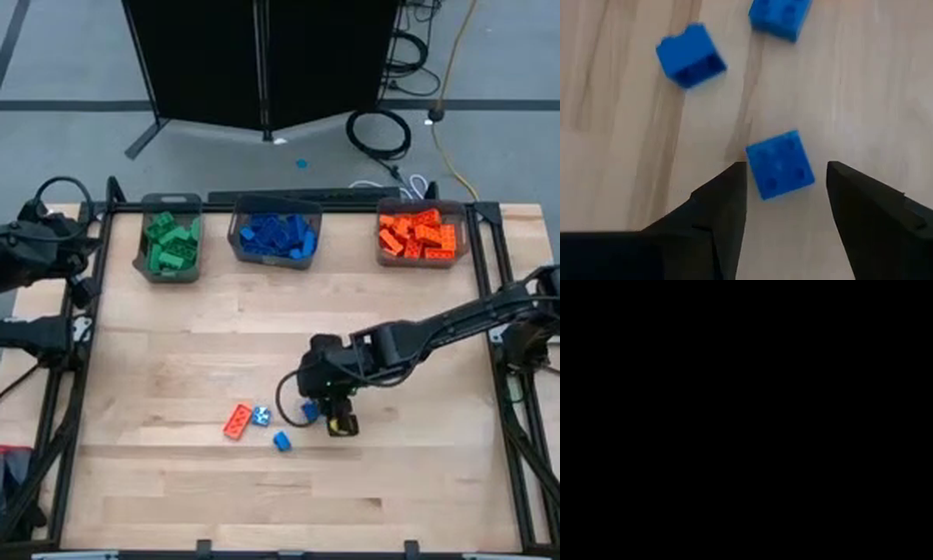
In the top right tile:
For the fingertips to be even with the blue block at [779, 166], the arm must advance 4 cm.
